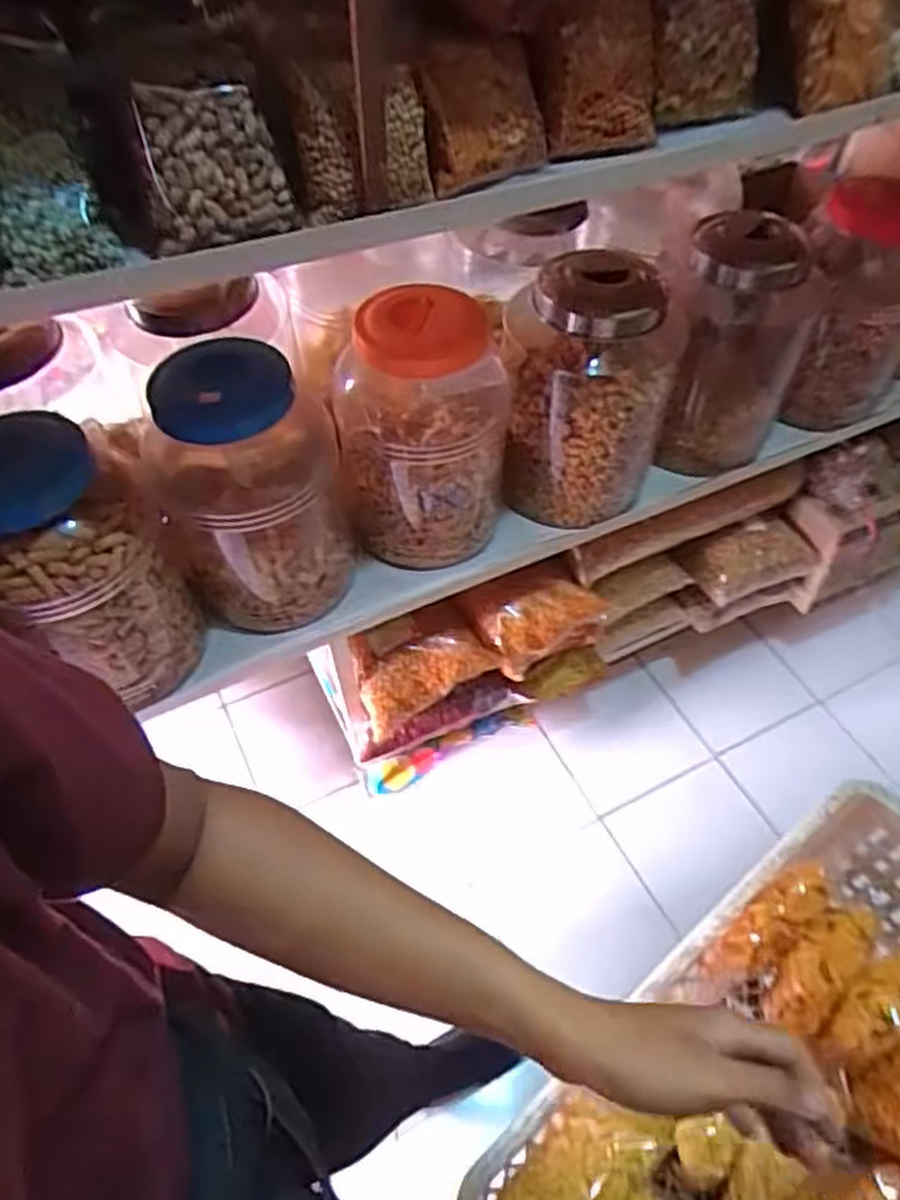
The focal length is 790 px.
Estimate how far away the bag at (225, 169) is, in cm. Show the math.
Edges: (199, 87), (231, 244)
Physical size ≈ 12.8 cm
Size in pixels = sqrt((231 - 199)^2 + (244 - 87)^2) = 160 px
Depth = focal length * physical size / size in pixels = 790 * 12.8 / 160 = 63.2 cm
